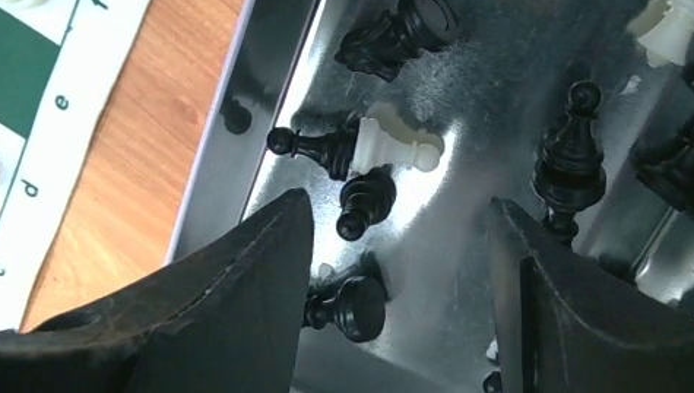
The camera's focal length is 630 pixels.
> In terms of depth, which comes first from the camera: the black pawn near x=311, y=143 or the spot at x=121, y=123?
the black pawn near x=311, y=143
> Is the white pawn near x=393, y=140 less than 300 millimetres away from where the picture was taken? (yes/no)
yes
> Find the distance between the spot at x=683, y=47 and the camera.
137 millimetres
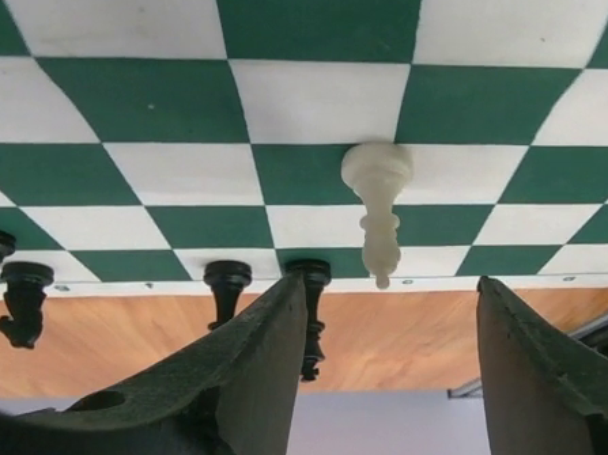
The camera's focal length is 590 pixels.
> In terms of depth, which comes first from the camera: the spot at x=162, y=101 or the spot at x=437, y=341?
the spot at x=162, y=101
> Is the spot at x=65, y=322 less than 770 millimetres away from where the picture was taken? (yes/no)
yes
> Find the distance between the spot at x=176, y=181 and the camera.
175 millimetres
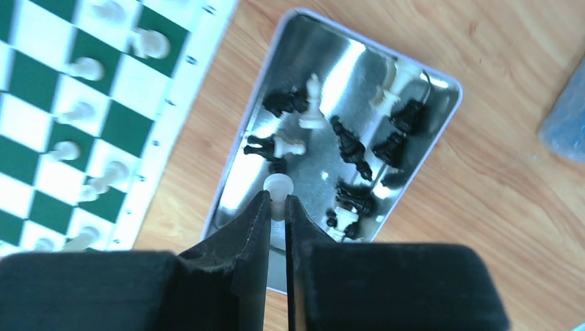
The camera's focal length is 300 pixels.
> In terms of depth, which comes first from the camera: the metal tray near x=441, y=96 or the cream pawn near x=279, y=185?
the cream pawn
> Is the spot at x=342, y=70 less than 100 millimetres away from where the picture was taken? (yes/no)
no
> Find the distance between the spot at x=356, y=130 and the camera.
231 millimetres
